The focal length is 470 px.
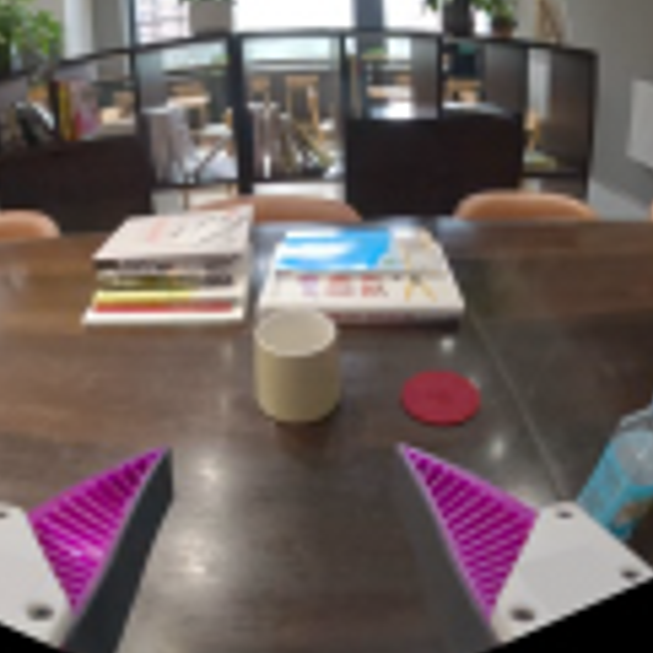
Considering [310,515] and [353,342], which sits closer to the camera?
[310,515]

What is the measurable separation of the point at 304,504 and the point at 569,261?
0.673 meters

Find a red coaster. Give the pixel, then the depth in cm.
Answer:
(439,396), 51.0 cm

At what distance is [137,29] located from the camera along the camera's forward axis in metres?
4.766

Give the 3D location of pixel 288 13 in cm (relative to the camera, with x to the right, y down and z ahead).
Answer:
(-38.5, -384.0, 490.3)

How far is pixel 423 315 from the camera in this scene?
63.0 centimetres

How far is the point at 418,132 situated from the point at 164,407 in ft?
4.845

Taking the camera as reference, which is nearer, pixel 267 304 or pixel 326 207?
pixel 267 304

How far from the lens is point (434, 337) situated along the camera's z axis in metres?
0.612

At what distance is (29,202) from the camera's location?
64.59 inches

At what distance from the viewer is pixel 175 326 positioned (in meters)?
0.633

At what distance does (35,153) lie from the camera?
5.025 ft

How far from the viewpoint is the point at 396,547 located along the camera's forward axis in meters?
0.356

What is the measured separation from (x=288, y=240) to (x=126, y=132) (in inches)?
46.74

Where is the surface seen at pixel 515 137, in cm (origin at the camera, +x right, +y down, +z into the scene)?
(78.6, -73.4, 169.6)

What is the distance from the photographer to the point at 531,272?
76.2cm

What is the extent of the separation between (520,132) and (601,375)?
1499mm

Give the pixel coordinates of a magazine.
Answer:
[364,267]

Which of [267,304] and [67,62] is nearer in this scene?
[267,304]
